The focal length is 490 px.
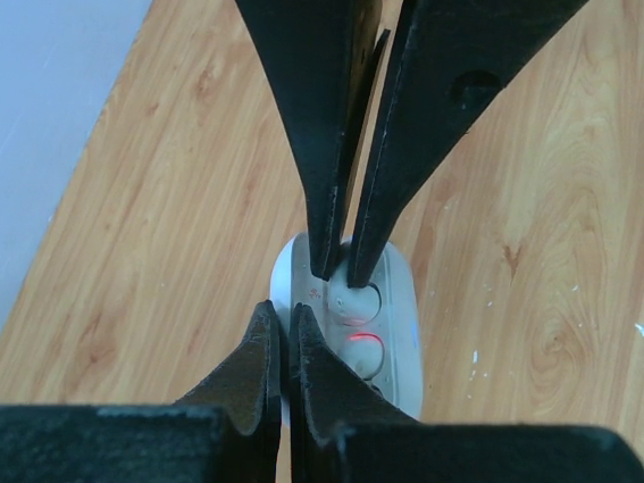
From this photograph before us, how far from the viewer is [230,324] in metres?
0.421

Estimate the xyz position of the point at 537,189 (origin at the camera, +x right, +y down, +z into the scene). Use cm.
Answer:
(15.6, -3.8, 36.8)

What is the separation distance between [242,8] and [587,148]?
35.4 centimetres

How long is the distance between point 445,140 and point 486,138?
0.326 metres

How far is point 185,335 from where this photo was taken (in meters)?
0.434

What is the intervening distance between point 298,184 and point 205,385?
0.371 m

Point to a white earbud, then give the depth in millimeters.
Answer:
(356, 304), 153 millimeters

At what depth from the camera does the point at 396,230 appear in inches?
15.64

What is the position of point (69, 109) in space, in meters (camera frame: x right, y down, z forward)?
(-0.300, -0.157, 0.568)

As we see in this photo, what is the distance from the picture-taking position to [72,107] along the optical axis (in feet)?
1.869

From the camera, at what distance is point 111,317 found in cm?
47.4

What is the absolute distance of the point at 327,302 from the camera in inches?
6.10

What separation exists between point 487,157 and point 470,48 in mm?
335

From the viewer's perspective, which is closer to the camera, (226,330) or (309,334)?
(309,334)

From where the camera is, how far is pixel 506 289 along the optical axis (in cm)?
35.0

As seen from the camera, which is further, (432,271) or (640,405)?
(432,271)

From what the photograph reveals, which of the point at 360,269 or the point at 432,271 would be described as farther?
the point at 432,271

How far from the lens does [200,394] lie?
0.081m

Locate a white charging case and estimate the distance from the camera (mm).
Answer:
(395, 322), 150 mm
